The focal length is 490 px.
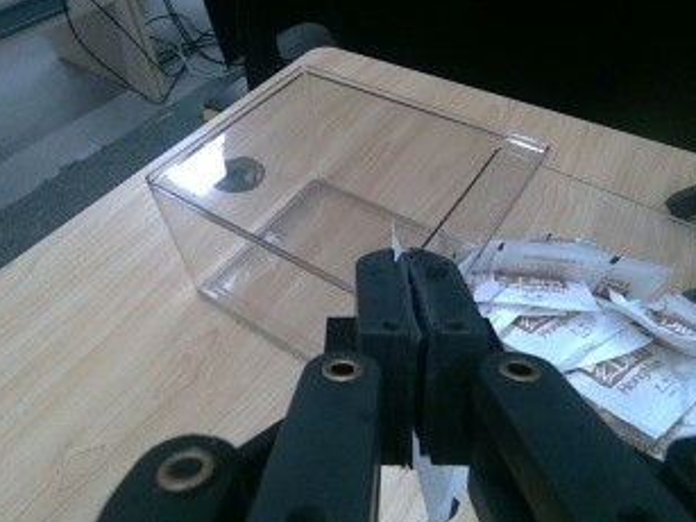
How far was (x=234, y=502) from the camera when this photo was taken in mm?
56

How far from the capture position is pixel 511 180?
0.938 feet

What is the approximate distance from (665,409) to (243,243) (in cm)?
22.6

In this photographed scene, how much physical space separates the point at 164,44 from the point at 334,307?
1.85 metres

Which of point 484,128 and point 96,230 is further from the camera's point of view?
point 96,230

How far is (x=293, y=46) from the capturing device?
169.5 cm

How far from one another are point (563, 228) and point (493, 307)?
0.260 ft

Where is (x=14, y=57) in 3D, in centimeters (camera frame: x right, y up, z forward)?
(-125.6, 76.5, 185.4)

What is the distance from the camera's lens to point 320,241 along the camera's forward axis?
39.9cm

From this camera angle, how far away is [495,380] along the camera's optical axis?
0.07 m

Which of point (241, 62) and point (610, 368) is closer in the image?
point (610, 368)

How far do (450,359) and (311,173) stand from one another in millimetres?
377

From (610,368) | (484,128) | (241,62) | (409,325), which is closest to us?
(409,325)

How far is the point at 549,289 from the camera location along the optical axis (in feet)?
0.96

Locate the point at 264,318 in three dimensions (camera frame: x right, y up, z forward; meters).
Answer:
(-0.056, -0.039, 0.332)

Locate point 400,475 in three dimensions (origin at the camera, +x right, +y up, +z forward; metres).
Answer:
(0.030, -0.123, 0.280)

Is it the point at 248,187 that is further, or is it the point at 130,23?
the point at 130,23

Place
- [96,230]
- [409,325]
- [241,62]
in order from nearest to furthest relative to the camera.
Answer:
[409,325]
[96,230]
[241,62]

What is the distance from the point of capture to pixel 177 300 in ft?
1.20

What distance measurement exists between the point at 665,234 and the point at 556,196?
63 millimetres

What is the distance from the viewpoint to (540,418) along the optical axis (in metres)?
0.06

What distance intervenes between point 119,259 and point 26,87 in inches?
68.25

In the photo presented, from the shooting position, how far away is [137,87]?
162.9 centimetres
